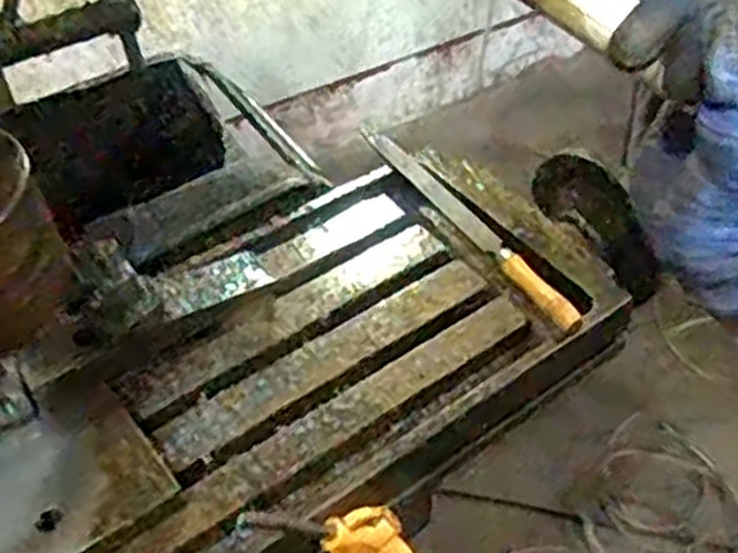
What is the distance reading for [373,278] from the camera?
65.4 cm

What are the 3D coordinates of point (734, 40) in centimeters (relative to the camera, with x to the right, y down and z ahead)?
(11.6, -7.5, 26.5)

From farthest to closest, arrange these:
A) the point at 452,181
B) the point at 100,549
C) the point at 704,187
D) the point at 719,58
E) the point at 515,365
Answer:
the point at 452,181
the point at 515,365
the point at 100,549
the point at 704,187
the point at 719,58

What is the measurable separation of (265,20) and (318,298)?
136.1 centimetres

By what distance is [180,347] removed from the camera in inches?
24.21

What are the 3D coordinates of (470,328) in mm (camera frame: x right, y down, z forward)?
(71, 36, 612)

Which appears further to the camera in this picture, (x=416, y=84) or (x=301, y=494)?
(x=416, y=84)

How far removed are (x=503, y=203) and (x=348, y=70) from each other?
1402 mm

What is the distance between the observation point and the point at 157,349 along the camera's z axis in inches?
24.02

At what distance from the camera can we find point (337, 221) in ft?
2.313

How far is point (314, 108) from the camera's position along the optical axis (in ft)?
6.913

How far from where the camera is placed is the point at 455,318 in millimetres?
632

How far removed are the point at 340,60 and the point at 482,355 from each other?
152.3 cm

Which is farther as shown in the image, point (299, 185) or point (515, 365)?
point (299, 185)

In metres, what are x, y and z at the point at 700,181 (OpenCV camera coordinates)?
(0.120, -0.034, 0.306)

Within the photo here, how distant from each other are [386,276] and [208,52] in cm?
133.6

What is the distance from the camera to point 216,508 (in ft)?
1.747

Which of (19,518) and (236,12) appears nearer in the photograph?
(19,518)

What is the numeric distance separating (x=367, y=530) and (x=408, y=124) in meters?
1.739

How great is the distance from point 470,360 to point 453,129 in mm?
1715

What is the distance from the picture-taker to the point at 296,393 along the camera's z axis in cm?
58.6

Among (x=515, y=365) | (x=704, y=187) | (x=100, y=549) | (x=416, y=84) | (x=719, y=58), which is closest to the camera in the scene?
(x=719, y=58)

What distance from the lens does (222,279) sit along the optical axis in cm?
60.7
